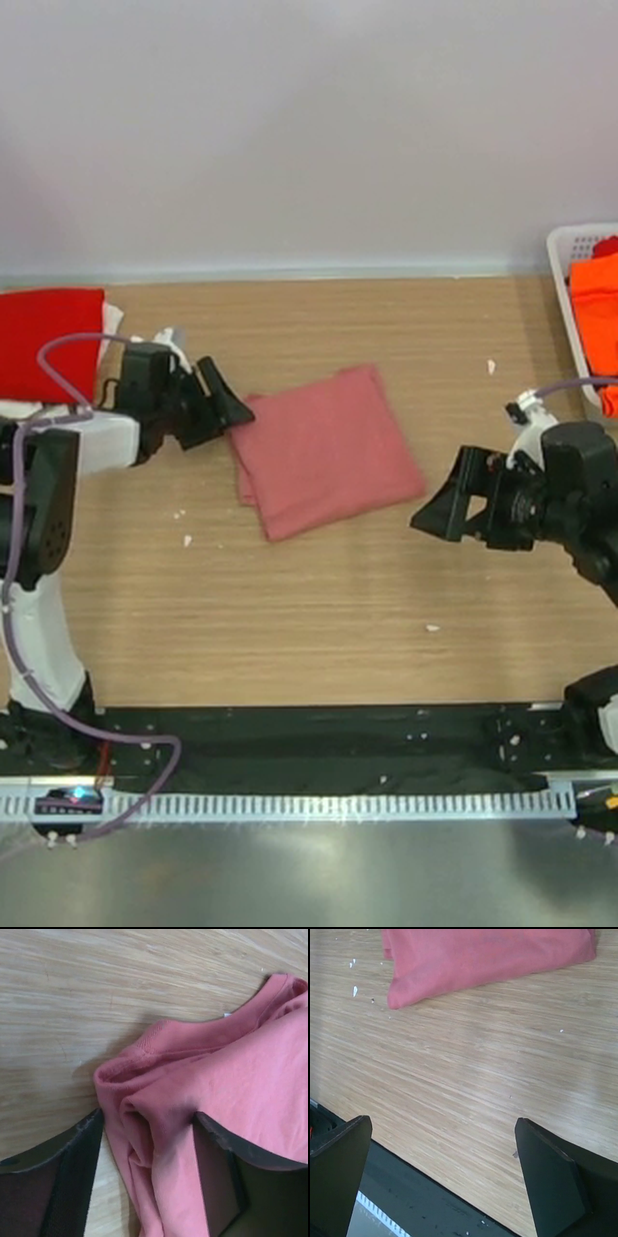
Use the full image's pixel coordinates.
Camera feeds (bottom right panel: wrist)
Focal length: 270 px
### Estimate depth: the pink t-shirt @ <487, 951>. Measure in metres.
0.276 metres

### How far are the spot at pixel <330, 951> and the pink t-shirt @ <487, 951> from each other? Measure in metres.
0.312 metres

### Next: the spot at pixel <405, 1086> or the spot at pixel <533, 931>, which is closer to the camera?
the spot at pixel <533, 931>

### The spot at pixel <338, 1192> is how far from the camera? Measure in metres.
0.102 metres

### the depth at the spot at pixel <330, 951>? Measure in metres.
0.444 metres

